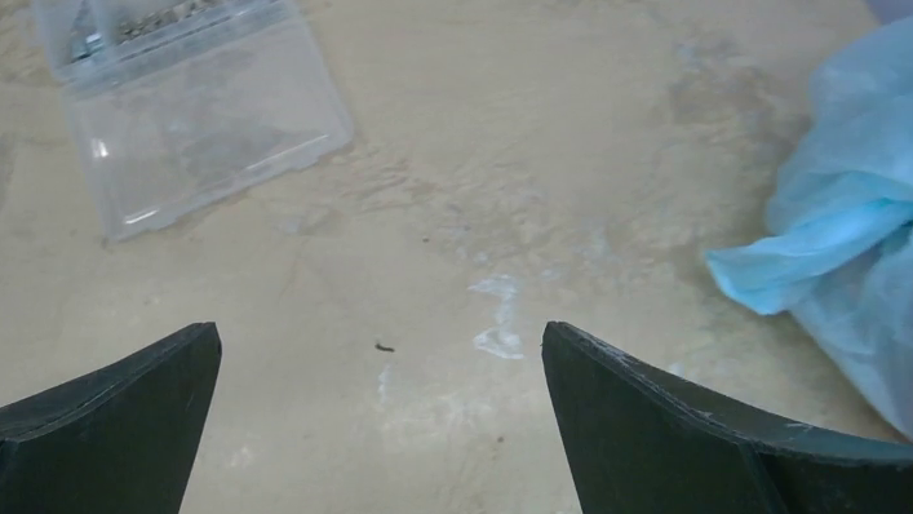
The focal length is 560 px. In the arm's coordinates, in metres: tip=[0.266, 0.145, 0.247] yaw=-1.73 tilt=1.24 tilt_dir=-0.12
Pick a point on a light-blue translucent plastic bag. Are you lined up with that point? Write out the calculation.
Light-blue translucent plastic bag: at (832, 270)
Going straight down, the gripper lands at: (419, 431)
Error right in the image ≈ 0.237 m
Error up in the image ≈ 0.077 m
Image right, in the arm's axes = (cos(yaw), sin(yaw)) = (cos(-1.73), sin(-1.73)) = (-0.159, -0.987)
Image up, in the arm's axes = (-sin(yaw), cos(yaw)) = (0.987, -0.159)
Move = error right × image right + error up × image up = 0.237 × (-0.159, -0.987) + 0.077 × (0.987, -0.159) = (0.038, -0.246) m
Goal = tip + move = (0.266, 0.145) + (0.038, -0.246) = (0.304, -0.101) m
Length of the move = √(0.038² + (-0.246)²) = 0.249 m
Lined up (within 0.02 m)? 0.249 ≥ 0.02, so no
